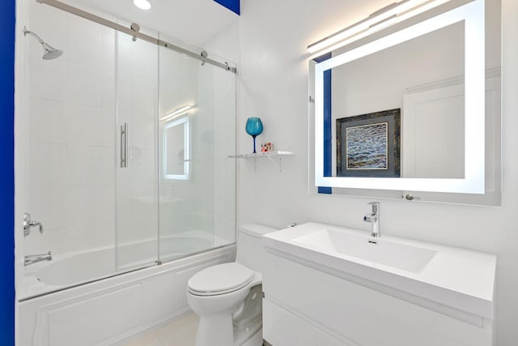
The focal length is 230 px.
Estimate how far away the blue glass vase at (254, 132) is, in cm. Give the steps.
Edges: (254, 117), (254, 153)
Physical span ≈ 30.3 cm
Span in pixels = 153 - 117 = 36 px
Depth = focal length · physical span / span in pixels = 230 · 30.3 / 36 = 193.6 cm
